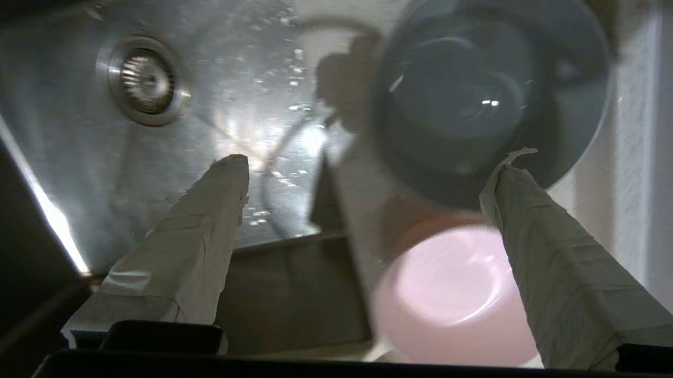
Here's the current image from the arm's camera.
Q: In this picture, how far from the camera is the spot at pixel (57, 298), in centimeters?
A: 50.1 centimeters
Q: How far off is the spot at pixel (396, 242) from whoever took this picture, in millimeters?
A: 261 millimeters
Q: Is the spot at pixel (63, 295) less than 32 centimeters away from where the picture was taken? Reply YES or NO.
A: NO
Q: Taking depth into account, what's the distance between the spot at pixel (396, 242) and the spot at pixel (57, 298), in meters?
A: 0.537 meters
